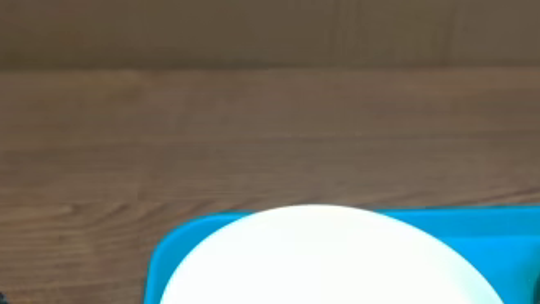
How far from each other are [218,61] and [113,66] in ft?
0.392

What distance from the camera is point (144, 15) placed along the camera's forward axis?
1.885 feet

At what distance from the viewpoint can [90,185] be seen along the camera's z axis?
1.352ft

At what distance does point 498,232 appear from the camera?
0.374 metres

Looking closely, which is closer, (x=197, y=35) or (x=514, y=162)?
(x=514, y=162)

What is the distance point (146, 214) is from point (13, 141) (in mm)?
166

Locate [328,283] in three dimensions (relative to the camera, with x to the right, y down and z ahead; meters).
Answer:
(0.035, 0.080, 0.325)

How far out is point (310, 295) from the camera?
0.318 m

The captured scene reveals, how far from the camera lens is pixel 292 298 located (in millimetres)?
315

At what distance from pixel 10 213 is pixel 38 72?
0.256 metres

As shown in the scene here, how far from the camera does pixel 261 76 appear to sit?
1.972ft

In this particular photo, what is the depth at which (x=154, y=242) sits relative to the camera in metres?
0.360

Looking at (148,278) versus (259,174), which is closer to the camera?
(148,278)

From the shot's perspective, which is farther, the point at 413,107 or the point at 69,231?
the point at 413,107

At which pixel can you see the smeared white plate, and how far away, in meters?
[316, 303], 0.312 meters

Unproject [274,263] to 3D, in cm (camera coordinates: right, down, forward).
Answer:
(0.2, 6.9, 33.1)

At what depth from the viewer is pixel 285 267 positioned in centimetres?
33.1
